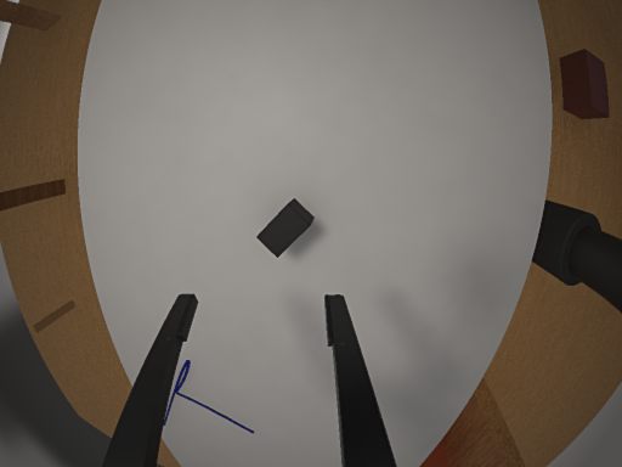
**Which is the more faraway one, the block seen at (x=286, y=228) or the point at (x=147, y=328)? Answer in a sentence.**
Between the block seen at (x=286, y=228) and the point at (x=147, y=328), the greater distance from the camera belongs to the point at (x=147, y=328).

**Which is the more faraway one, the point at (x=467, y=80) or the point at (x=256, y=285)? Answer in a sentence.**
Between the point at (x=467, y=80) and the point at (x=256, y=285), the greater distance from the camera belongs to the point at (x=256, y=285).

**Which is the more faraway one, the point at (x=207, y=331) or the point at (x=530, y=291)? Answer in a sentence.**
Between the point at (x=207, y=331) and the point at (x=530, y=291), the greater distance from the camera belongs to the point at (x=530, y=291).

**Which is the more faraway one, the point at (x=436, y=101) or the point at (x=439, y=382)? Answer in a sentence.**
Between the point at (x=436, y=101) and the point at (x=439, y=382), the greater distance from the camera belongs to the point at (x=439, y=382).

